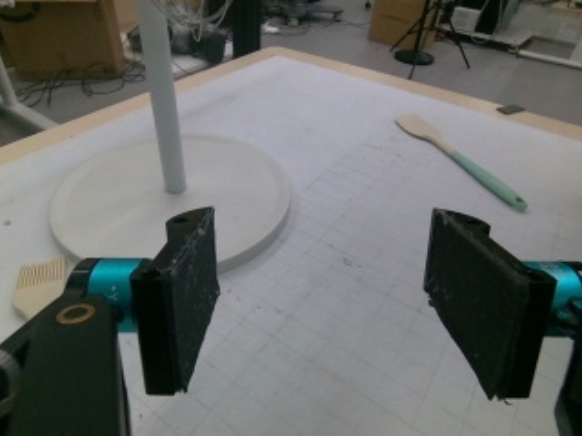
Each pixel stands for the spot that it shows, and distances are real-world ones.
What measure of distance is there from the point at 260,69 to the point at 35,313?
0.504 metres

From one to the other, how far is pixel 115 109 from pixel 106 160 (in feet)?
0.480

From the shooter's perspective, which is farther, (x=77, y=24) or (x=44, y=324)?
(x=77, y=24)

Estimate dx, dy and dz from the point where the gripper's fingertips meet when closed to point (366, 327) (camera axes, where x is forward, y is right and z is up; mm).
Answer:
(153, 43, -67)

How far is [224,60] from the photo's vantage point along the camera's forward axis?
7.645 feet

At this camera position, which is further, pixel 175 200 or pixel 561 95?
pixel 561 95

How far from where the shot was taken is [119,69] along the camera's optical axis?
7.066 feet

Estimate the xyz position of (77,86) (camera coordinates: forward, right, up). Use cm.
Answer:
(203.7, -112.1, 69.2)

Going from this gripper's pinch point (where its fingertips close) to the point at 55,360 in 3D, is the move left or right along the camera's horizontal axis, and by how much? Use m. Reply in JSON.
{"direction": "left", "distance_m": 0.041}

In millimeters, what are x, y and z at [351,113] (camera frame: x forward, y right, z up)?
(528, 81, 139)

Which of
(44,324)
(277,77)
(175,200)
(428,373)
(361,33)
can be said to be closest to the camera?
(44,324)

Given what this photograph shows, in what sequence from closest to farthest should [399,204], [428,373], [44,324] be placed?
1. [44,324]
2. [428,373]
3. [399,204]

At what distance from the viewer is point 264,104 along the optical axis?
0.531 m

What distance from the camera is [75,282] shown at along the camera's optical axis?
0.080 meters

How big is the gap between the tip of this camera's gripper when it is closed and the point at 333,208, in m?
0.254

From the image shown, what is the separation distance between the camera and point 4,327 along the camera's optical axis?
0.809ft

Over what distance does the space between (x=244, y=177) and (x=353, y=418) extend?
23.2 cm

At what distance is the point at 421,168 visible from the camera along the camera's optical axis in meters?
0.430

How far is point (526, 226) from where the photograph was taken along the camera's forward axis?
1.193 ft

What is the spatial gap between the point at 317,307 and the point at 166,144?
0.177 metres

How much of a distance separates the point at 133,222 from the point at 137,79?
83.42 inches

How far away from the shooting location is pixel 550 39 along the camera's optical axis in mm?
3275

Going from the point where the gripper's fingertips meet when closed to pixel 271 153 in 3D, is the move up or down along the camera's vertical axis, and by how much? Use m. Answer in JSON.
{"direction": "up", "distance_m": 0.078}

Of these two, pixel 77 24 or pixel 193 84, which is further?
pixel 77 24

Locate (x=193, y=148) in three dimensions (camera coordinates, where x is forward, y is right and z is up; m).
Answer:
(0.410, -0.102, 0.073)

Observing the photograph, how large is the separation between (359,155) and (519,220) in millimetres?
172

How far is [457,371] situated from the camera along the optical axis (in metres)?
0.245
